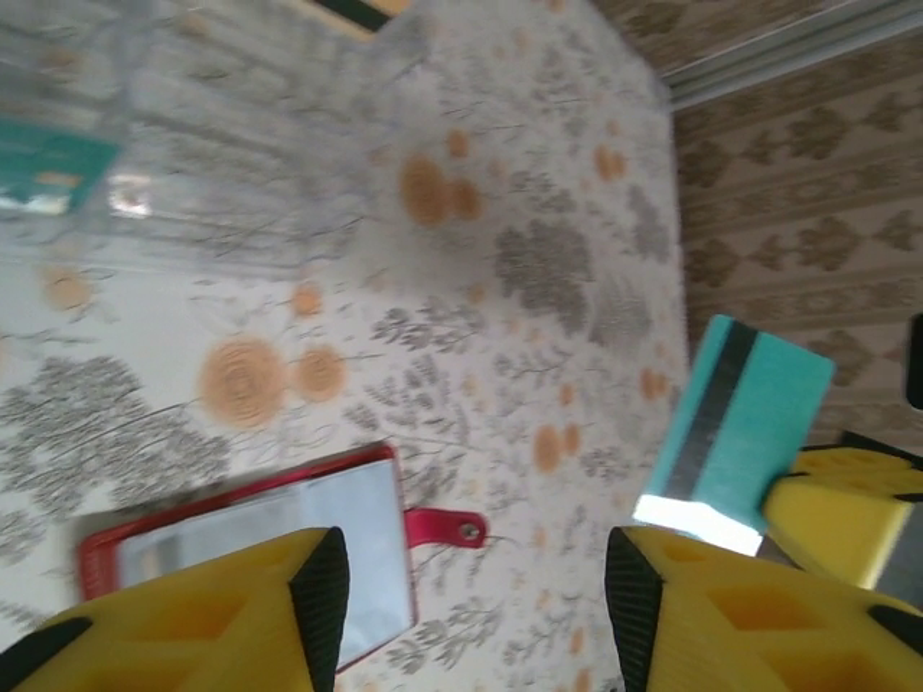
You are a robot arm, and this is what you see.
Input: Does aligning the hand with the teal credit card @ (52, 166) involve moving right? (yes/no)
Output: no
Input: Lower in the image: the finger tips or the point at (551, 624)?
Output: the point at (551, 624)
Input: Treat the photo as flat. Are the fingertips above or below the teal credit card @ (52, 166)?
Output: below
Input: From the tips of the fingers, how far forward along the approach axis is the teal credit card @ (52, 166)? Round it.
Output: 11 cm
